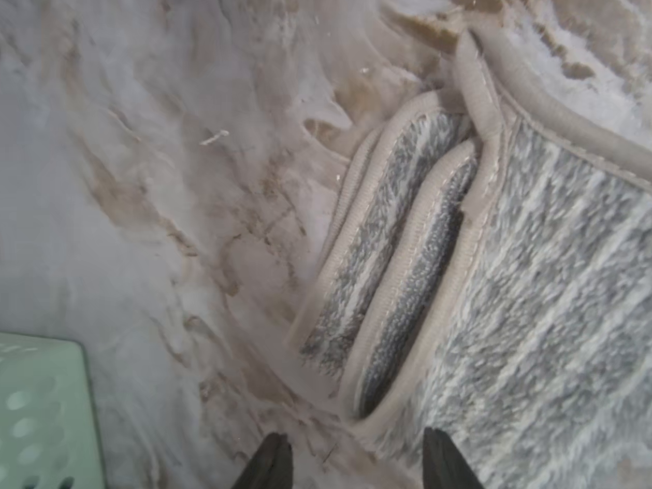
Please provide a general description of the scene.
A grey and white striped cloth with pale beige edging lies on a marbled surface in brown, cream and grey tones. Part of a light green object with round dimples or holes is visible at the lower left. Two dark gripper tips appear at the bottom edge of the view.
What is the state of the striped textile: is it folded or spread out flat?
Partly folded
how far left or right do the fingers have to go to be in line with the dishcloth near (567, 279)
right by 0.069 m
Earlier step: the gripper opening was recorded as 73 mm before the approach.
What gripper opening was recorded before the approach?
The recorded gripper opening was 73 mm.
